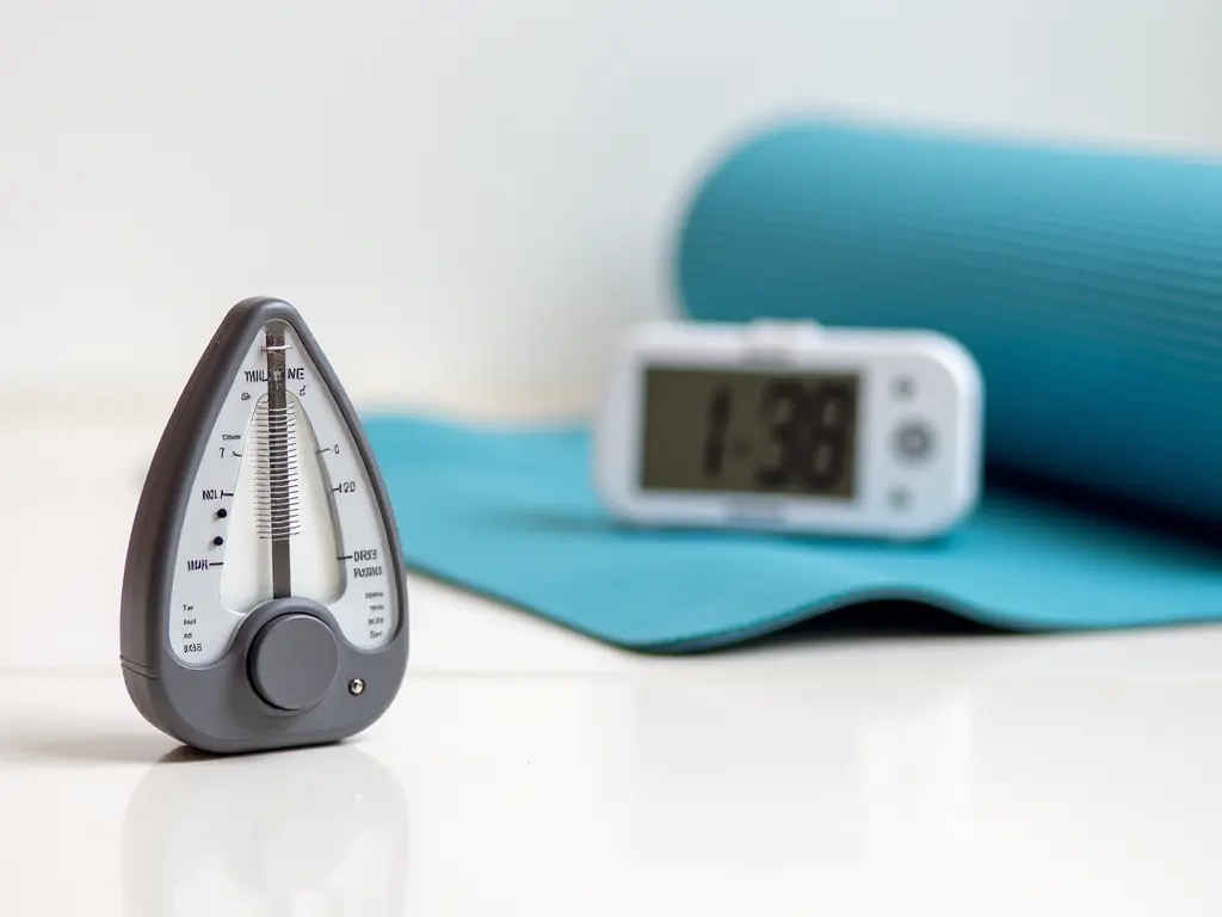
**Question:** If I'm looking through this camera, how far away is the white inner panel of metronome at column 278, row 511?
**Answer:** Roughly 69.1 centimetres from the viewpoint.

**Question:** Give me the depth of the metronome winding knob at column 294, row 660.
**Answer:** Estimated at 68.8 centimetres.

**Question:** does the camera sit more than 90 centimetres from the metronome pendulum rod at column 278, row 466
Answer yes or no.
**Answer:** No

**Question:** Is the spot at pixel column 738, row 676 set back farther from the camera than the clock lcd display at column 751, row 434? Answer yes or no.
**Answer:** No

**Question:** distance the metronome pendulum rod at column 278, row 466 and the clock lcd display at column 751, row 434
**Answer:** 37.5 centimetres or so.

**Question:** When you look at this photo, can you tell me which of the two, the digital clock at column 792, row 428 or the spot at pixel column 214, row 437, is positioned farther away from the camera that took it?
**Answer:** It would be the digital clock at column 792, row 428.

